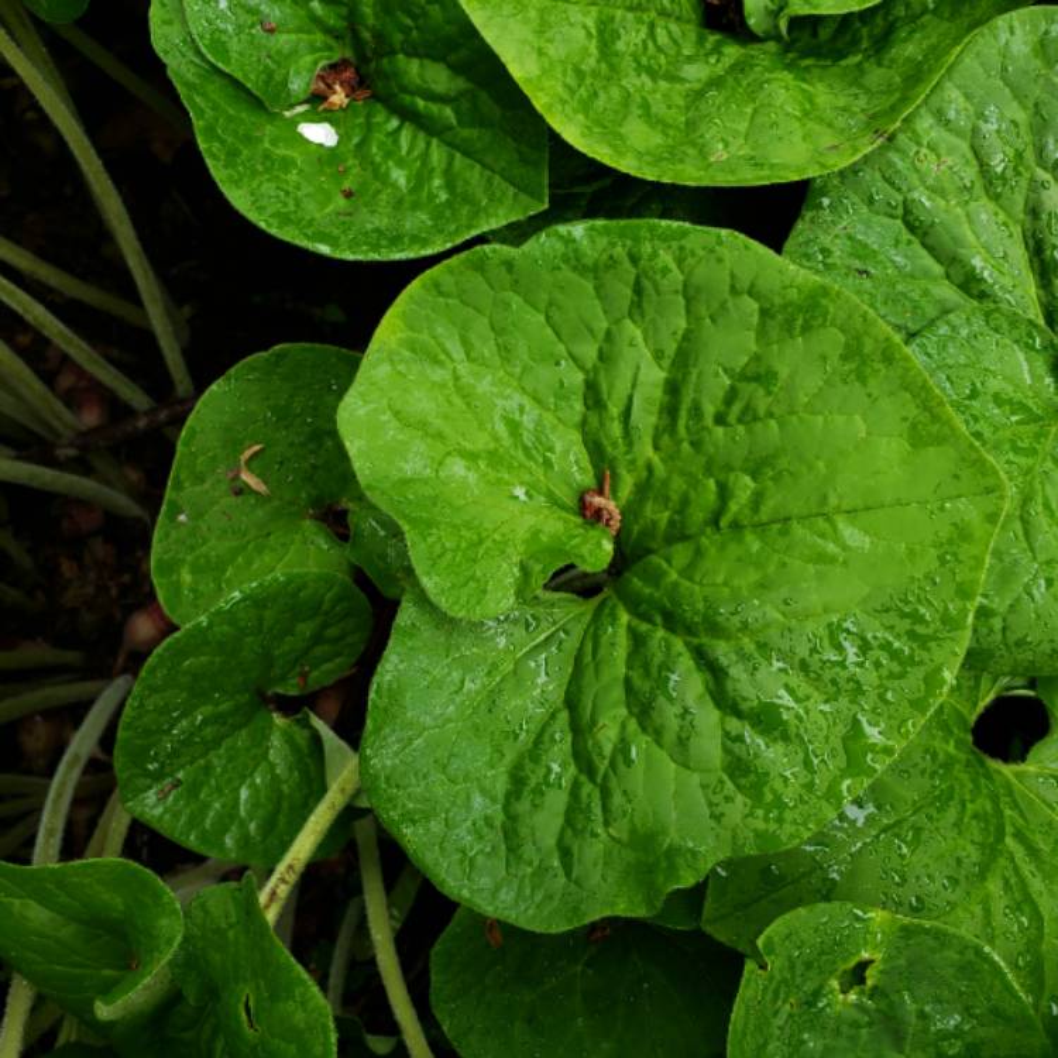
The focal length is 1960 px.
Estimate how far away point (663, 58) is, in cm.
39.1
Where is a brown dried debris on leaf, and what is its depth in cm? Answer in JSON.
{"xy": [601, 507], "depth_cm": 37.5}
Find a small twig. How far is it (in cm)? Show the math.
Pixel: (114, 432)
Opposite edges: (23, 457), (193, 406)
Size in pixels = √((193 - 23)² + (457 - 406)²) = 177 px
Physical size ≈ 4.6 cm
Distance = focal length · physical size / size in pixels = 1960 · 4.6 / 177 = 50.9 cm
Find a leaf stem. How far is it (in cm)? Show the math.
Pixel: (309, 840)
Opposite edges: (264, 914), (359, 758)
Size in pixels = √((359 - 264)² + (914 - 758)²) = 183 px
Physical size ≈ 3.7 cm
Distance = focal length · physical size / size in pixels = 1960 · 3.7 / 183 = 39.6 cm
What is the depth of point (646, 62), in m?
0.39
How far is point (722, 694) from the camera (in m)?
0.36
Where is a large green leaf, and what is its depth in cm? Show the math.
Pixel: (706, 560)
Opposite edges: (553, 927), (739, 239)
Size in pixels = √((739 - 553)² + (927 - 239)²) = 713 px
Physical size ≈ 13.2 cm
Distance = focal length · physical size / size in pixels = 1960 · 13.2 / 713 = 36.3 cm
